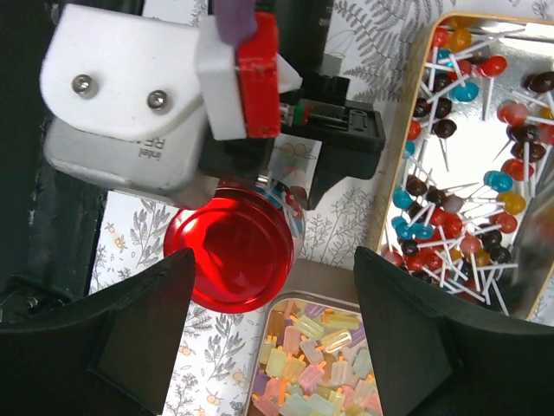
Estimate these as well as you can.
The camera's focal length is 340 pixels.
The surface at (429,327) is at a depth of 3.0 in.
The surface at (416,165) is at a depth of 10.0 in.
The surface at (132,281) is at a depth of 4.0 in.
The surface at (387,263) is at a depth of 4.8 in.
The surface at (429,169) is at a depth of 10.2 in.
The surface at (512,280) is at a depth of 10.4 in.
